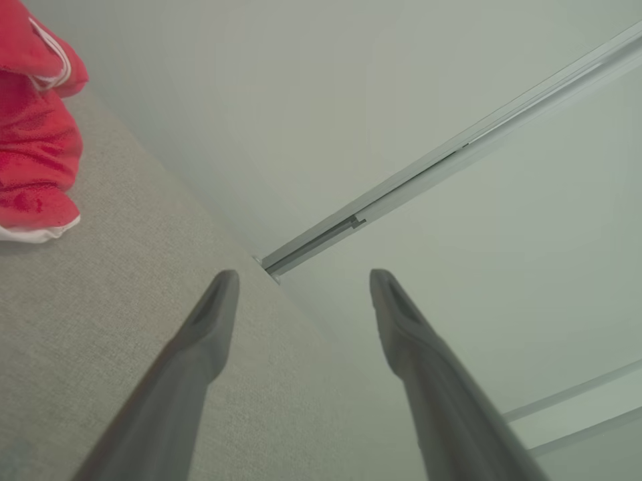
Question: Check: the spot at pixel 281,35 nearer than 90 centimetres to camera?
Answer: Yep

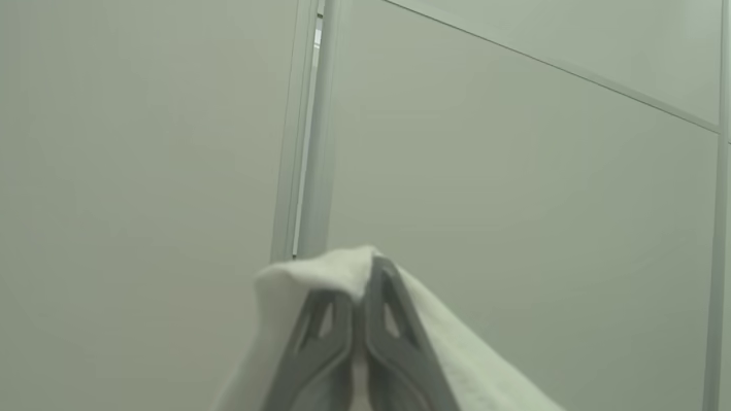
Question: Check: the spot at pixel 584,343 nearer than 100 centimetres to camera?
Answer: Yep

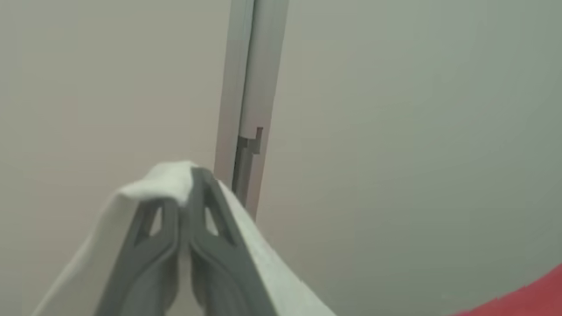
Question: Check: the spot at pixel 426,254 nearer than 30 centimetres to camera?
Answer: Nope

